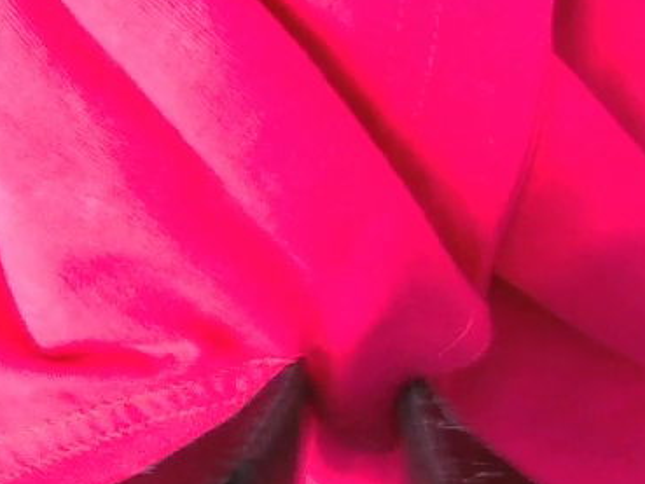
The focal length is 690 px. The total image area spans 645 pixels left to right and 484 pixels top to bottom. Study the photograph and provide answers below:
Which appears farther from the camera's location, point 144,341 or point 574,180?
point 144,341

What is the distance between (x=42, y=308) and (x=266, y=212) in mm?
54

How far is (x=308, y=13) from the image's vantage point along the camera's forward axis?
114mm

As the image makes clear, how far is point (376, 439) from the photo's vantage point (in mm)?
141

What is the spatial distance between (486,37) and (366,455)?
0.287ft

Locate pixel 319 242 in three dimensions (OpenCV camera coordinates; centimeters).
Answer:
(0.0, 0.0, 11.8)

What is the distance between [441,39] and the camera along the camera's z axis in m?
0.113

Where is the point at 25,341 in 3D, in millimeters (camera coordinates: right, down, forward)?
(-62, 21, 146)

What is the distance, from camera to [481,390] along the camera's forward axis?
5.61 inches

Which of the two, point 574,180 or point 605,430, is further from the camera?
point 605,430

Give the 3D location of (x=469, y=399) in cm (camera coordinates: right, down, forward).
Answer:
(3.2, 3.4, 14.3)

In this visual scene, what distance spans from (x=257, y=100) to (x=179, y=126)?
0.015 metres

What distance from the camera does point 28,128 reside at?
124 millimetres

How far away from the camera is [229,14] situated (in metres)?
0.111

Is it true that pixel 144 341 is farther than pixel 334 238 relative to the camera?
Yes

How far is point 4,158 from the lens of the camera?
12.8 centimetres

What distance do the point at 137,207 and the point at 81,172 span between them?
0.011 meters

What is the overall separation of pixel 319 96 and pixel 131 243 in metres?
0.043

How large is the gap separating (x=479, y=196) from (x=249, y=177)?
0.129ft

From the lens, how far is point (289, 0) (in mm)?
114

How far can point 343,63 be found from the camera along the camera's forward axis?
0.116 metres
